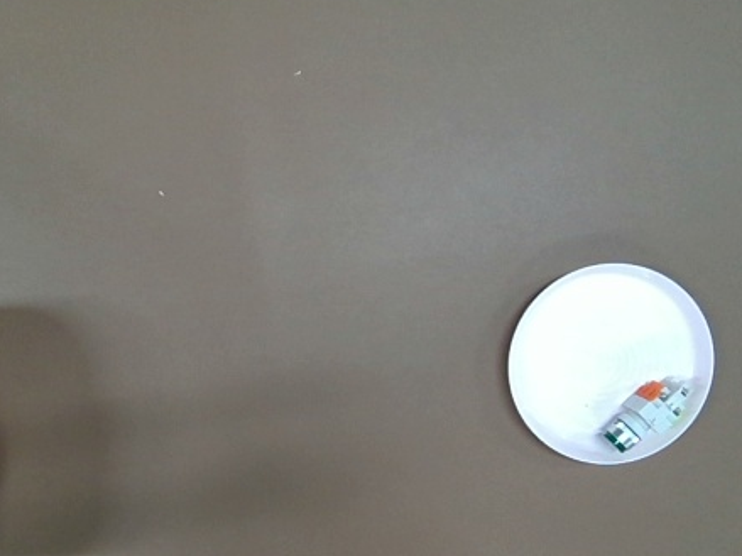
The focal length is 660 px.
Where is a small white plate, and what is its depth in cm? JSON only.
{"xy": [612, 327], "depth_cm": 60.1}
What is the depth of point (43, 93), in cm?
60.9
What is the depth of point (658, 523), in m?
0.62
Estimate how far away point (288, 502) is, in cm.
64.1
